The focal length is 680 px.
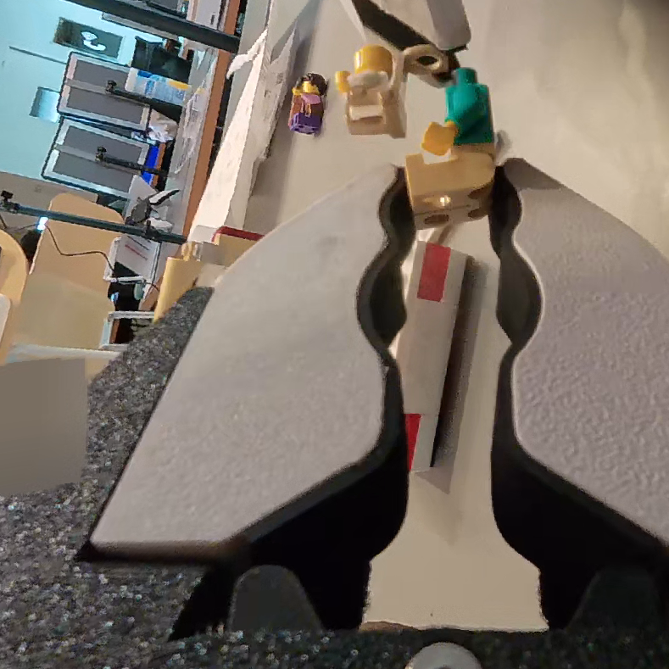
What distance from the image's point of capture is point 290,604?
0.210 ft

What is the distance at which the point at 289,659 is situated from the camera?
0.057 meters

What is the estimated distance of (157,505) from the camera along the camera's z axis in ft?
0.243

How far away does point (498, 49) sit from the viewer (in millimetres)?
207

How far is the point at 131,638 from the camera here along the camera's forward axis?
0.065 metres

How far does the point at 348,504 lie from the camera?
0.074 meters
